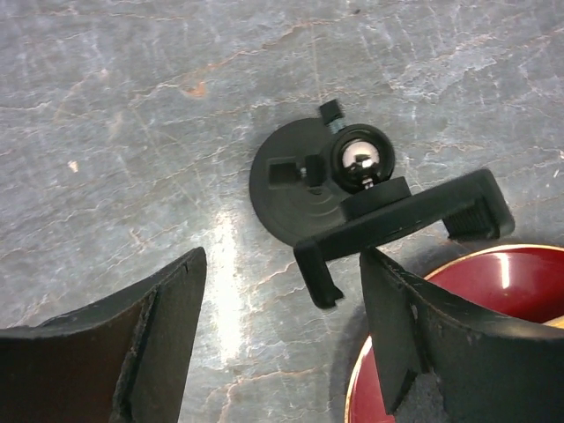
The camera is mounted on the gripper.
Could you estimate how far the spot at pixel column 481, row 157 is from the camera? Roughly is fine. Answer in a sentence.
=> Seen from the camera, the spot at pixel column 481, row 157 lies at a depth of 31 cm.
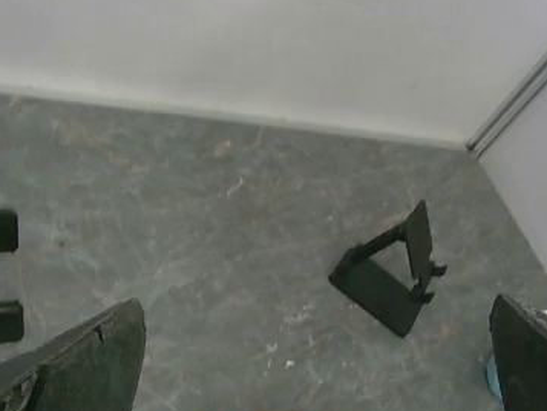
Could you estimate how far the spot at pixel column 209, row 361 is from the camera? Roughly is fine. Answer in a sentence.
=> Seen from the camera, the spot at pixel column 209, row 361 lies at a depth of 57 cm.
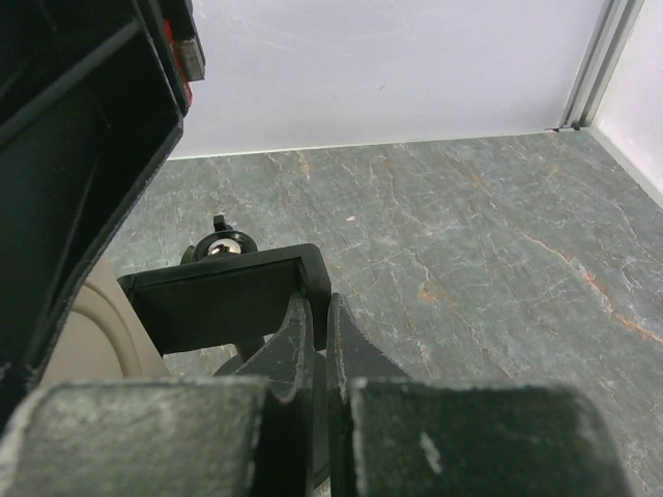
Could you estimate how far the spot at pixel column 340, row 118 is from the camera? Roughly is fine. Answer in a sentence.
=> Seen from the camera, the spot at pixel column 340, row 118 lies at a depth of 60 cm.
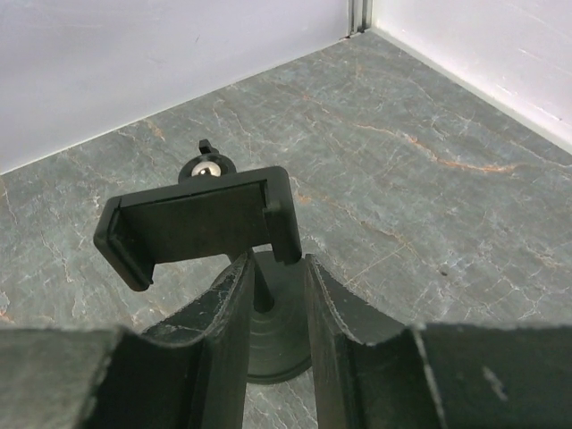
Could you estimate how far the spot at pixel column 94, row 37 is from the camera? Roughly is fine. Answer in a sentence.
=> Seen from the camera, the spot at pixel column 94, row 37 lies at a depth of 48 cm.
